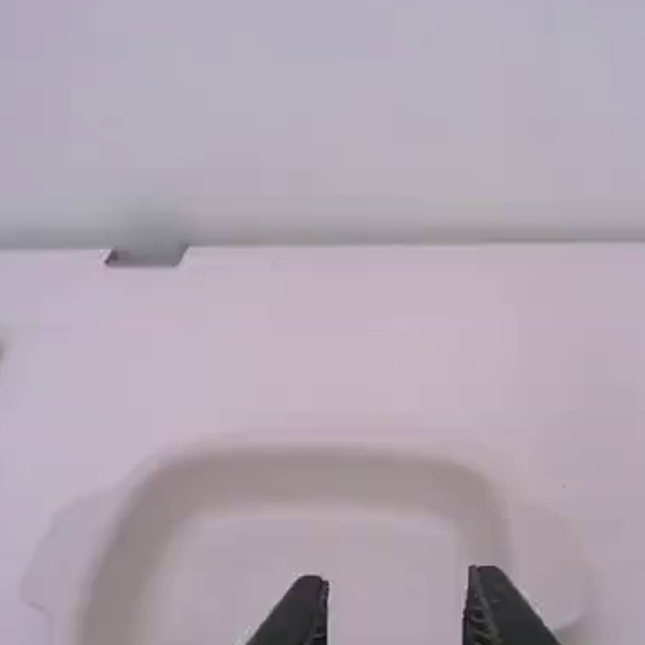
> How far is the white ceramic dish @ [312, 460] from me, looking through this camera?
(A) 0.09 m (B) 0.17 m (C) 0.34 m (D) 0.68 m
C
> How far should you strafe to line up with the white ceramic dish @ [312, 460]?
(A) left 0.04 m (B) right 0.04 m
A
